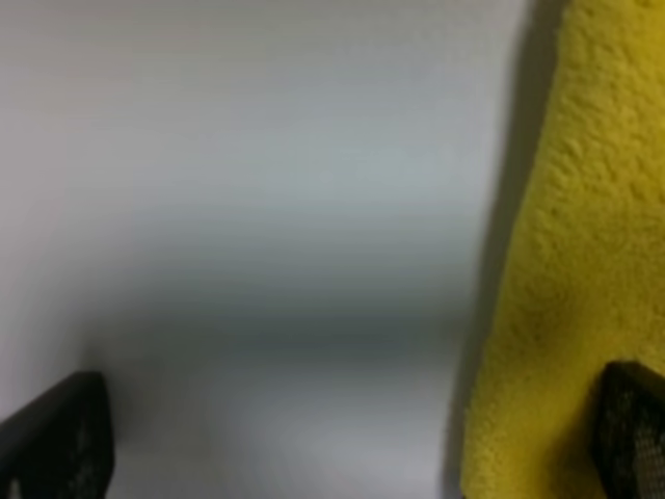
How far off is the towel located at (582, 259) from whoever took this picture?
Around 0.103 meters.
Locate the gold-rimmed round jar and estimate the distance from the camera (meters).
I can't see the gold-rimmed round jar here.
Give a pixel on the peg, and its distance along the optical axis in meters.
I can't spot any peg.
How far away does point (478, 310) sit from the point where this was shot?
Somewhere near 0.116 meters.
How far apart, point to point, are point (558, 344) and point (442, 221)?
0.029 meters or so.
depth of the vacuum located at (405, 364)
This photo doesn't show any vacuum.
